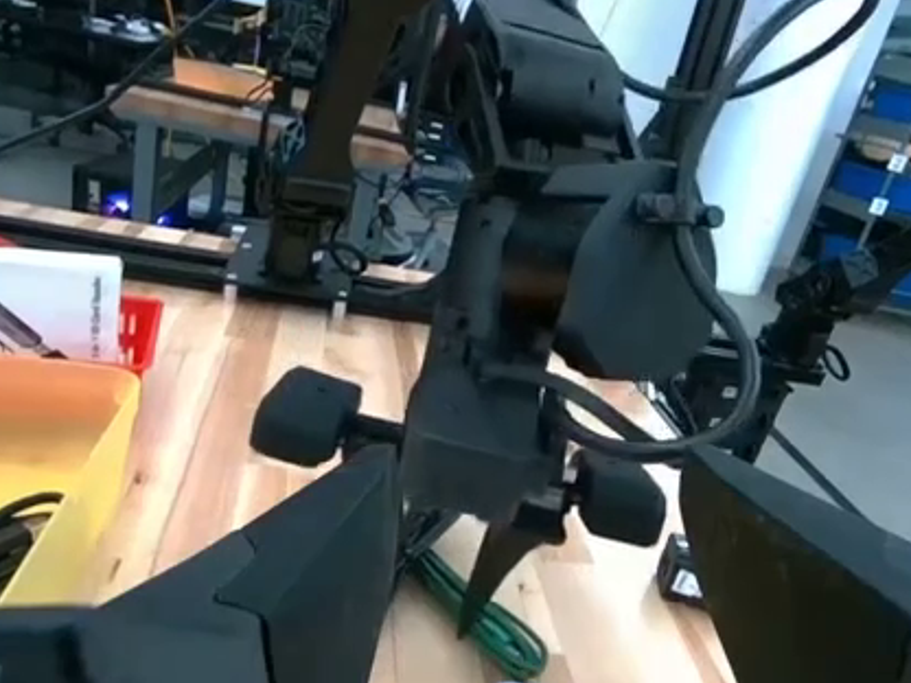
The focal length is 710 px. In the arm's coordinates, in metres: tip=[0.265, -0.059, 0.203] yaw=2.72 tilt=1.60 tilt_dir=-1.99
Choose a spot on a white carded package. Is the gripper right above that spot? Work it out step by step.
White carded package: pixel (9, 301)
Spot straight below the gripper: below the image
Offset right in the image ≈ -0.271 m
Offset up in the image ≈ 0.306 m
Image right, in the arm's axes = (cos(yaw), sin(yaw)) = (cos(2.72), sin(2.72)) = (-0.912, 0.409)
Image up, in the arm's axes = (-sin(yaw), cos(yaw)) = (-0.409, -0.912)
Move = offset right × image right + offset up × image up = -0.271 × (-0.912, 0.409) + 0.306 × (-0.409, -0.912) = (0.122, -0.390) m
Target = tip + move = (0.265, -0.059) + (0.122, -0.390) = (0.387, -0.449) m
Length of the move = √(0.122² + (-0.390)²) = 0.409 m
Lined up (within 0.02 m)? 0.409 ≥ 0.02, so no
